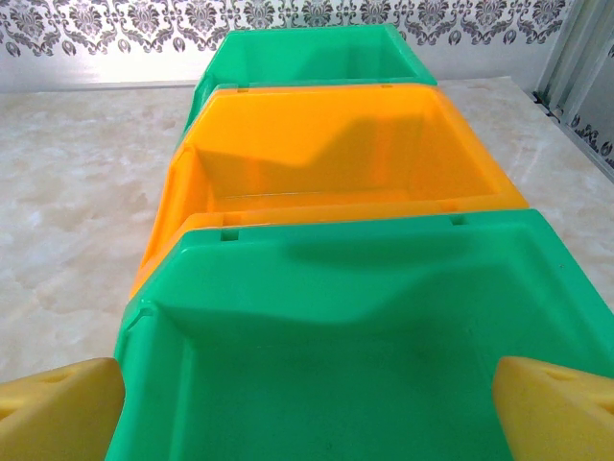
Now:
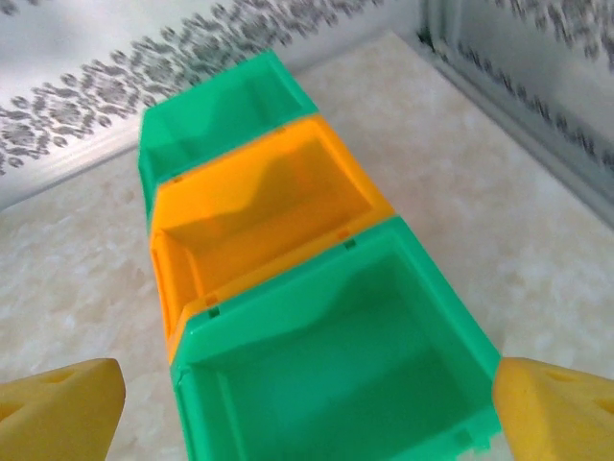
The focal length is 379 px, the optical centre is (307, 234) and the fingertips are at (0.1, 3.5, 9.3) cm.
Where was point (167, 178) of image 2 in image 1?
[230, 86]
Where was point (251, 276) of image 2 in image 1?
[298, 210]
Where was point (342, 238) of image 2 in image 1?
[445, 211]
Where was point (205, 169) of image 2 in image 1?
[280, 92]
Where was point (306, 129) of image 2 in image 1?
[417, 95]
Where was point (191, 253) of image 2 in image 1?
[213, 195]
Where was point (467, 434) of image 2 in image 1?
out of view
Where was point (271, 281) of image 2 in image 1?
[328, 226]
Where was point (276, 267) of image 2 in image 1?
[340, 212]
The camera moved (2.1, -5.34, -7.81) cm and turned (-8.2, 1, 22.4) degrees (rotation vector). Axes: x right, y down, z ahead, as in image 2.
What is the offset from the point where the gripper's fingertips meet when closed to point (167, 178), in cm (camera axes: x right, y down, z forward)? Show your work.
In image 1: (230, 86)
Lens distortion: small
Corrected for the turn = (230, 86) rotated by (8.2, -1, -22.4) degrees = (153, 66)
Parallax in y = 66 - 178 = -112 px
Pixels from centre = 66 - 234 = -168 px
Depth = (focal length * move down - pixels from centre * move ahead) / parallax = (379 * (-5.34) - (-168) * (-7.81)) / (-112) = (-2023.86 - 1312.08) / (-112) = -3335.94 / (-112) = 29.8 cm
Right of the camera = (x - centre x) * depth / focal length = (167 - 307) * 29.8 / 379 = -11.0 cm
Down from the camera = (y - centre y) * depth / focal length = (178 - 234) * 29.8 / 379 = -4.4 cm
Offset = (right, down, depth) - fingertips = (-11.0, -4.4, 29.8) - (0.1, 3.5, 9.3) = (-11.1, -7.9, 20.5) cm
Is that point where the fingertips would close? no
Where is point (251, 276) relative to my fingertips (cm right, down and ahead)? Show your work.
In image 1: (298, 210)
Lens distortion: small
Corrected for the turn = (298, 210) rotated by (8.2, -1, -22.4) degrees = (272, 163)
Parallax in y = 163 - 276 = -113 px
Pixels from centre = 163 - 234 = -71 px
Depth = (focal length * move down - pixels from centre * move ahead) / parallax = (379 * (-5.34) - (-71) * (-7.81)) / (-113) = (-2023.86 - 554.51) / (-113) = -2578.37 / (-113) = 22.8 cm
Right of the camera = (x - centre x) * depth / focal length = (251 - 307) * 22.8 / 379 = -3.4 cm
Down from the camera = (y - centre y) * depth / focal length = (276 - 234) * 22.8 / 379 = 2.5 cm
Offset = (right, down, depth) - fingertips = (-3.4, 2.5, 22.8) - (0.1, 3.5, 9.3) = (-3.5, -1.0, 13.5) cm
Is that point where the fingertips would close? no
